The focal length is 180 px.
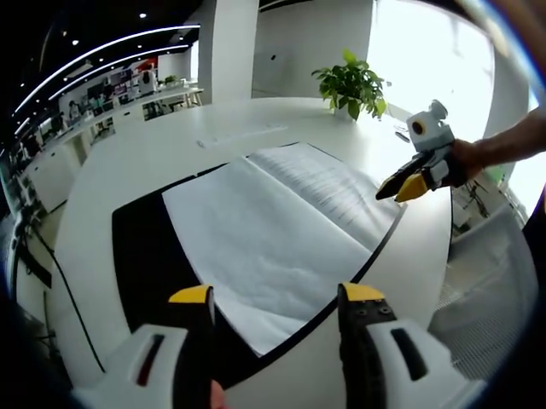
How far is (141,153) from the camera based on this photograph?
0.402 m

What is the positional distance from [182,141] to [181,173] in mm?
196

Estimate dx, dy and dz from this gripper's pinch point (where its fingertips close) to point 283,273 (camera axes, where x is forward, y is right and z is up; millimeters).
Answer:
(75, 6, -18)

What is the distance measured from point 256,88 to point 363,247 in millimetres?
3825

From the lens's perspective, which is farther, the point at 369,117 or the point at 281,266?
the point at 369,117

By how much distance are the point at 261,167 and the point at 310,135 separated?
10.88 inches

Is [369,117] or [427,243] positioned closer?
[427,243]

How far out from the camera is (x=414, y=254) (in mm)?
215

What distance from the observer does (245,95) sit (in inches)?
104.98

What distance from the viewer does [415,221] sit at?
0.272 meters

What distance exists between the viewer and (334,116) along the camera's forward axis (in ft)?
2.705

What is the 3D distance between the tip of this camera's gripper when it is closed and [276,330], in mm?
69

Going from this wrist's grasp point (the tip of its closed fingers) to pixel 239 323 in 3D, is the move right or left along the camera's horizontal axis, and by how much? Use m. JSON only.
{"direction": "left", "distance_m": 0.039}

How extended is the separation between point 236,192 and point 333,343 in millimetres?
251

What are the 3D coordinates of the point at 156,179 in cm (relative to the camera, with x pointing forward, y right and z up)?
(31.2, -24.6, 5.2)

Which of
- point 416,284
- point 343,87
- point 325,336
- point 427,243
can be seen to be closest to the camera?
point 325,336

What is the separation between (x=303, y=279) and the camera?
0.184 meters

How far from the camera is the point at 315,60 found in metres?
2.098

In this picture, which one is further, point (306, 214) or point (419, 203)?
point (419, 203)

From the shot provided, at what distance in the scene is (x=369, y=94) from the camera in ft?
1.961

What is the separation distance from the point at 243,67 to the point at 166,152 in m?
2.786

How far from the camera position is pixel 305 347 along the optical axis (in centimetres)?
13.1

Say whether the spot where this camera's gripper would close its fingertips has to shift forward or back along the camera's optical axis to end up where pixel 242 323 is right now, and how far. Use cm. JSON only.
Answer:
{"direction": "forward", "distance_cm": 3.0}

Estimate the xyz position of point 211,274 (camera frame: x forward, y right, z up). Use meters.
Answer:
(0.182, -0.072, -0.079)

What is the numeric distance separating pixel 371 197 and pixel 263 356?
29.9 cm

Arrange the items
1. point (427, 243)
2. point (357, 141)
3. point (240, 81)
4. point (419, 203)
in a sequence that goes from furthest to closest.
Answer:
point (240, 81) → point (357, 141) → point (419, 203) → point (427, 243)

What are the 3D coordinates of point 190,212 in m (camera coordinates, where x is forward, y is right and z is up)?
(0.250, -0.128, -0.012)
